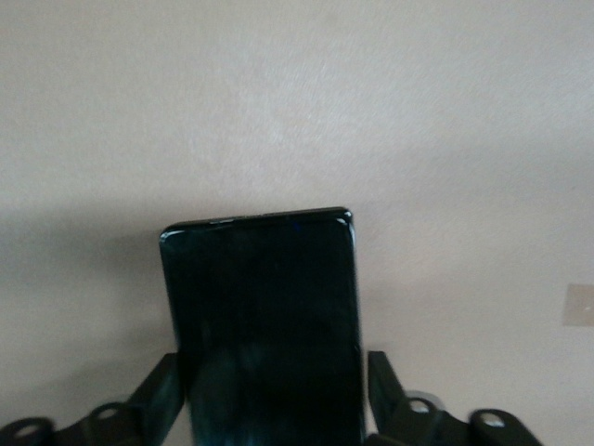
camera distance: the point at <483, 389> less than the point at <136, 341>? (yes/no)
No

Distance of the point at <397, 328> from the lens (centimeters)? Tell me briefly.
Somewhere near 17.0 cm.

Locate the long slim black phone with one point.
<265, 316>

